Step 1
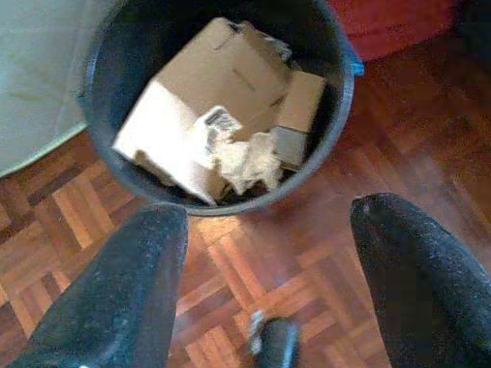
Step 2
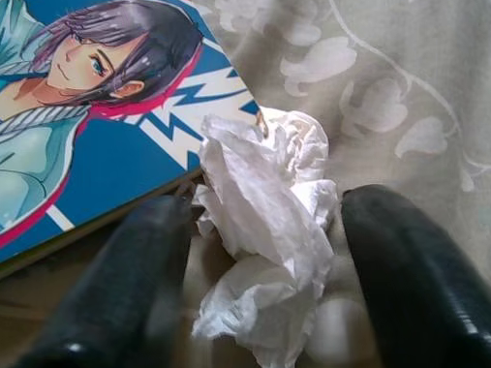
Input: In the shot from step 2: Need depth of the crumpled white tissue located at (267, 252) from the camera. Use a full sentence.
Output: The camera is 9.1 cm from the crumpled white tissue located at (267, 252).
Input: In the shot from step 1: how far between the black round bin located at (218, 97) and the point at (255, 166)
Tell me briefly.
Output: Close to 10.4 cm.
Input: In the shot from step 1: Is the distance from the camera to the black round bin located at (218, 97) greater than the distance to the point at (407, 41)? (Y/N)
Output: N
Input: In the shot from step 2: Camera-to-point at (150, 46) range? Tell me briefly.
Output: About 12.7 cm.
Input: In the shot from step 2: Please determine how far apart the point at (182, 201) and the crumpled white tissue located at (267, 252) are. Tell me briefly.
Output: I'd say 2.9 cm.
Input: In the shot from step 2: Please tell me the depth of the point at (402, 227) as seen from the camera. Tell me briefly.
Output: It's 7.5 cm away.
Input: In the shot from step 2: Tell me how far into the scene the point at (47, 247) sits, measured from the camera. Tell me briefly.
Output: The depth is 10.9 cm.
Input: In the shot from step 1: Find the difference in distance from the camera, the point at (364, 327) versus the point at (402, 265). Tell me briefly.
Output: Something like 55.5 cm.
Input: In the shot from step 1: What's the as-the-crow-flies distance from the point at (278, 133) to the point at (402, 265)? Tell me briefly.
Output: Just about 42.4 cm.
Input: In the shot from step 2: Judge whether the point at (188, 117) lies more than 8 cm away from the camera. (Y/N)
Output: Y
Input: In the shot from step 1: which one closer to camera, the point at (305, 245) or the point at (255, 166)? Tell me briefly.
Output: It's the point at (255, 166).
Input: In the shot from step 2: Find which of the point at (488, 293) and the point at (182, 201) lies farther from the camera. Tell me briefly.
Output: It would be the point at (182, 201).
